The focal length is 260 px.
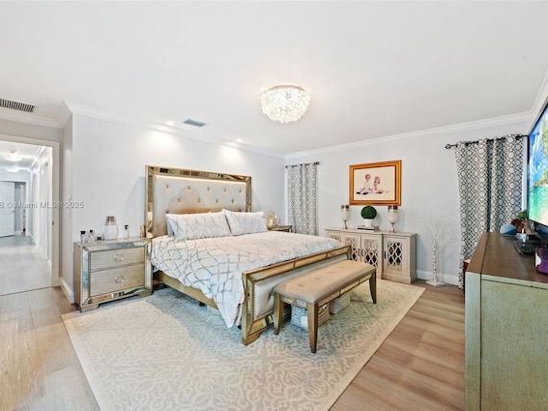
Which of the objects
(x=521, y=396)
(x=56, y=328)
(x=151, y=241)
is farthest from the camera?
(x=151, y=241)

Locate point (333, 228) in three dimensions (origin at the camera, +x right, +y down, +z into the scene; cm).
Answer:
(115, 45, 514)

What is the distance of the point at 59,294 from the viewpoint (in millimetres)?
3586

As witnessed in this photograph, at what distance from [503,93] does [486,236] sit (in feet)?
5.45

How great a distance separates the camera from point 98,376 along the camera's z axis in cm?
191

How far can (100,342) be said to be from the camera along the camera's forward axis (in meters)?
2.36

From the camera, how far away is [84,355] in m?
2.17

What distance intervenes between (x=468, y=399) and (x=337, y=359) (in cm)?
110

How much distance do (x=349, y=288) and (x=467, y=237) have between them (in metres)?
2.40

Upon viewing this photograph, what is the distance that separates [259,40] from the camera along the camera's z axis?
6.35 ft

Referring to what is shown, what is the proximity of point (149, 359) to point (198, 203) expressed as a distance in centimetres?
264

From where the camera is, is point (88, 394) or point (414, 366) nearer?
point (88, 394)

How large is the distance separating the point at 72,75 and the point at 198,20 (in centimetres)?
158

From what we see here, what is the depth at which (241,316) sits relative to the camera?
96.4 inches

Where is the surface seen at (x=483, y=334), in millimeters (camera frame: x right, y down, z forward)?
(906, 556, 1162)

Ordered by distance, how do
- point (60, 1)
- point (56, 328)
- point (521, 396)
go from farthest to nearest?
point (56, 328) > point (60, 1) > point (521, 396)

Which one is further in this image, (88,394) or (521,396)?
(88,394)

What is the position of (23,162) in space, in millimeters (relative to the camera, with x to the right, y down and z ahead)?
(-7235, -1230, 7472)

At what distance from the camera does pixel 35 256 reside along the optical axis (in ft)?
19.6

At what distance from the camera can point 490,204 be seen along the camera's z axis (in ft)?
12.3

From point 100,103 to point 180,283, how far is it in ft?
7.83

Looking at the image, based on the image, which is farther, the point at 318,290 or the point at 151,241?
the point at 151,241

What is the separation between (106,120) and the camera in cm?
350
